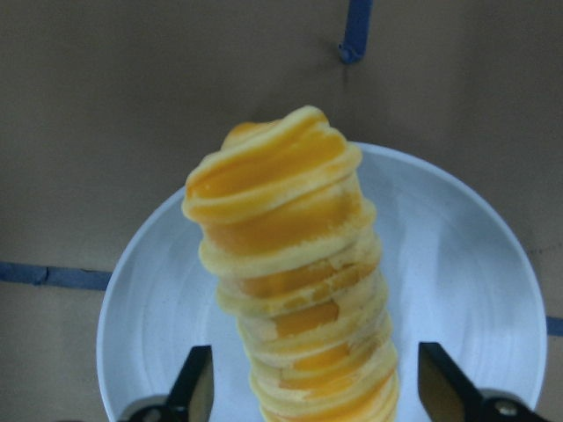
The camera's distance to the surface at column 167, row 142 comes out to 18.8 centimetres.
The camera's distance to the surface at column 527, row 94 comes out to 18.4 centimetres.
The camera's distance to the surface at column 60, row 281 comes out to 20.1 centimetres.
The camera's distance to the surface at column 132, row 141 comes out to 18.8 centimetres.
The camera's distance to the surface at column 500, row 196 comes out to 19.3 centimetres.
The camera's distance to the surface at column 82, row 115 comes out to 18.5 centimetres.
